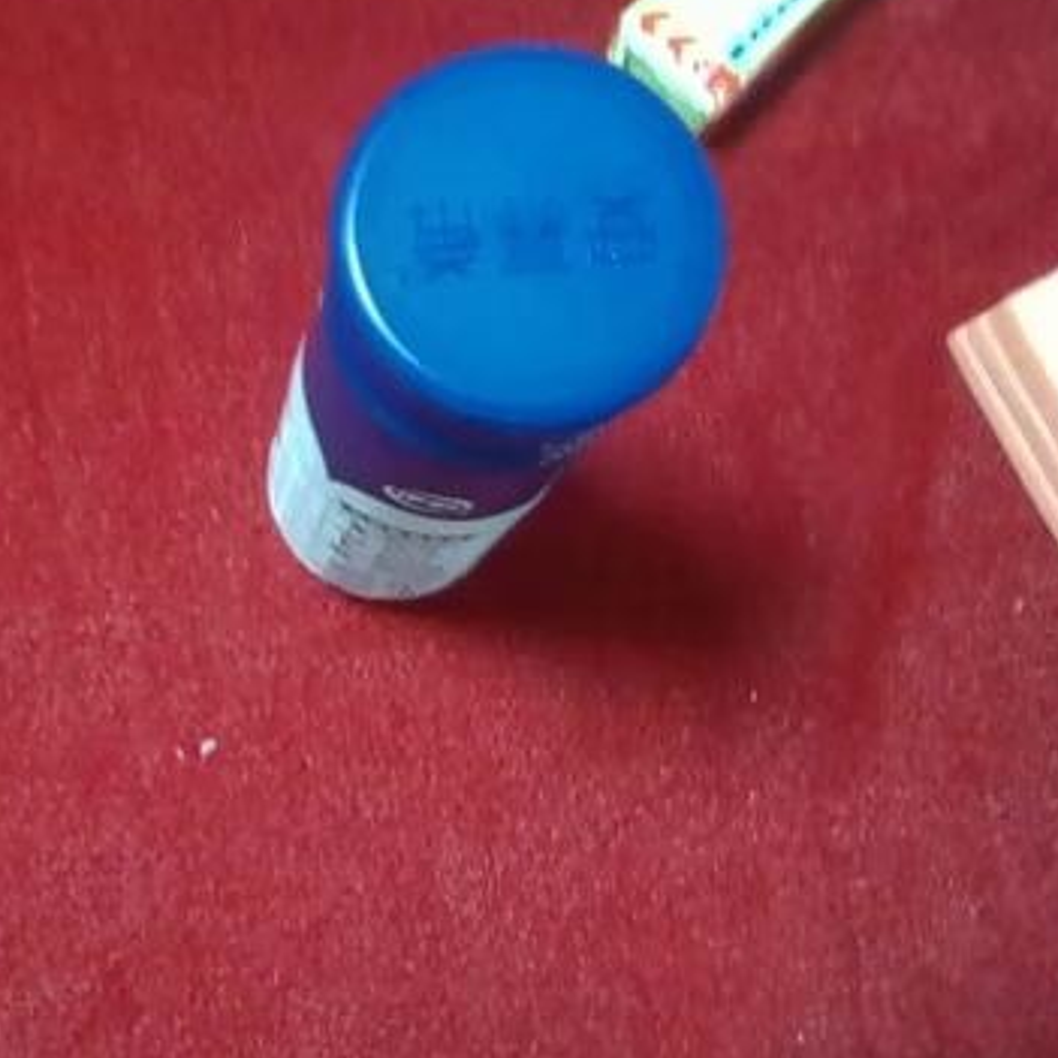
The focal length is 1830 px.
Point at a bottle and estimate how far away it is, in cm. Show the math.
Location: (525, 233)
Edge pixels: (338, 187), (587, 436)
Apparent span = sqrt((587 - 338)^2 + (436 - 187)^2) = 352 px
True span ≈ 4.4 cm
Distance from the camera = focal length * true span / apparent span = 1830 * 4.4 / 352 = 22.9 cm
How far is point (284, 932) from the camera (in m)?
0.387
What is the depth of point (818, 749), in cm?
39.9
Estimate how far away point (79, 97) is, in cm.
41.2
